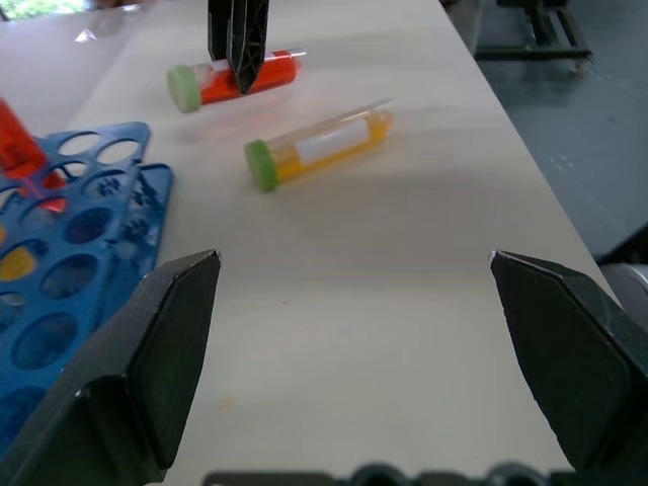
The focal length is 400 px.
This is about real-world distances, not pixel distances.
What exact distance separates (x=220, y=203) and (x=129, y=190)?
0.206 feet

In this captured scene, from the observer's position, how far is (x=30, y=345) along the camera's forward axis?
174 millimetres

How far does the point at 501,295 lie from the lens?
0.099m

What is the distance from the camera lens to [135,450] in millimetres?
64

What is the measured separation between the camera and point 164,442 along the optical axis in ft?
0.217

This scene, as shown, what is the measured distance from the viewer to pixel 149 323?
0.065 m

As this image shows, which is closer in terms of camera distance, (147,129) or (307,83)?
(147,129)

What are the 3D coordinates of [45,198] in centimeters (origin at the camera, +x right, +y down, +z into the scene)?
(-16.5, -2.7, 23.7)

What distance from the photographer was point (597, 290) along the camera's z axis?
0.073 meters

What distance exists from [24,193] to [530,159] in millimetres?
323

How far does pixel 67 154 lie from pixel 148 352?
0.290 m

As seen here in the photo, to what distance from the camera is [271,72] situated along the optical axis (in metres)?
0.350

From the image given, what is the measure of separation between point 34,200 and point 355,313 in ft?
0.655

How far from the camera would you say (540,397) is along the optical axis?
8.1cm

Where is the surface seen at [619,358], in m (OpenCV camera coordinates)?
(0.045, 0.017, 0.060)

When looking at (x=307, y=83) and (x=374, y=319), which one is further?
(x=307, y=83)

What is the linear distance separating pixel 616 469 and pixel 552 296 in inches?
1.16

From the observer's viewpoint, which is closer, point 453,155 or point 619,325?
point 619,325

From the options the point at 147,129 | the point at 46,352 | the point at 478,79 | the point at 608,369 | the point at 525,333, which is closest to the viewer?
the point at 608,369

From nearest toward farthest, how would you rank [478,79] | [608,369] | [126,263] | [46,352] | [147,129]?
[608,369]
[46,352]
[126,263]
[147,129]
[478,79]

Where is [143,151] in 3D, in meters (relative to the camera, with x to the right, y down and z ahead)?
(-0.115, -0.060, 0.258)

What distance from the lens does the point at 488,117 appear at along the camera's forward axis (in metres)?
0.305

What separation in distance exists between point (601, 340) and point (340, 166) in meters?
0.238
